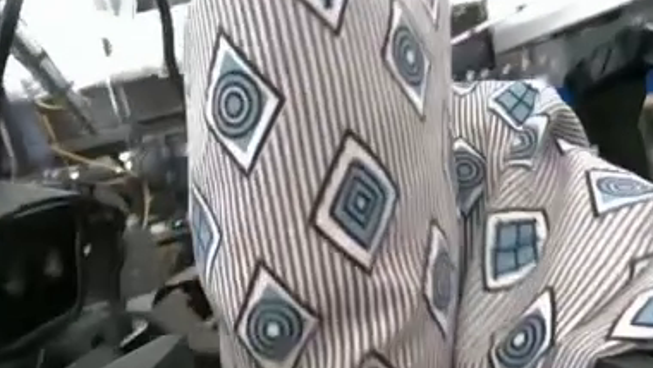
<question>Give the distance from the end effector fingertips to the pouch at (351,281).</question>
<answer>0.7 inches</answer>
